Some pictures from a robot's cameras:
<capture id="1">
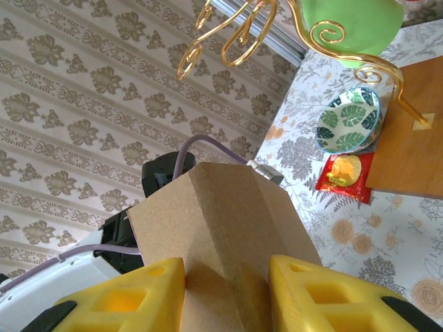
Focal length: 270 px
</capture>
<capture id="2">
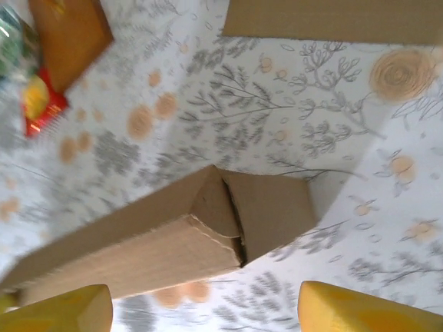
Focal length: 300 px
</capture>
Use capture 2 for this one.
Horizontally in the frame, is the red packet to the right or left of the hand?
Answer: left
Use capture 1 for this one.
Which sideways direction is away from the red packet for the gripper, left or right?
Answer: left
